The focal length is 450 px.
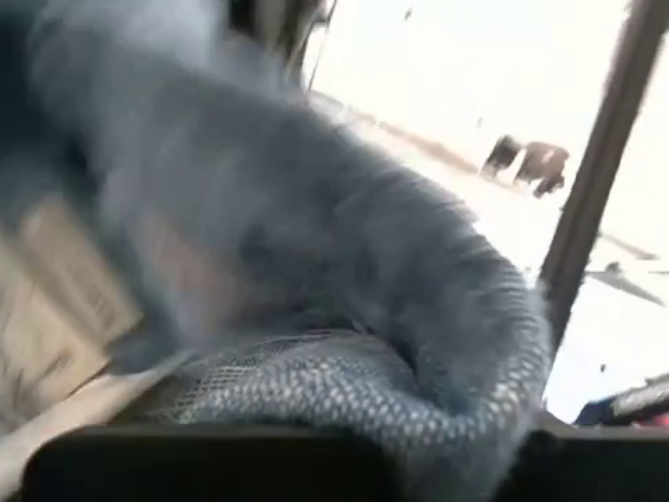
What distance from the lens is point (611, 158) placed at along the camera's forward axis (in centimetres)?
42.8

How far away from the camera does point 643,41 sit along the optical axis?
43.1 centimetres

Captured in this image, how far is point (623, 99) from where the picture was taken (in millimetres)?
431

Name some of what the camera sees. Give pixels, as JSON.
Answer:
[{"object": "cloth", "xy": [324, 279]}]

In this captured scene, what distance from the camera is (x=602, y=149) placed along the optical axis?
430 millimetres

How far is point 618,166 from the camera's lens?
16.85 inches

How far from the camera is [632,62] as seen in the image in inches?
16.98

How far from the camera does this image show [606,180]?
427mm
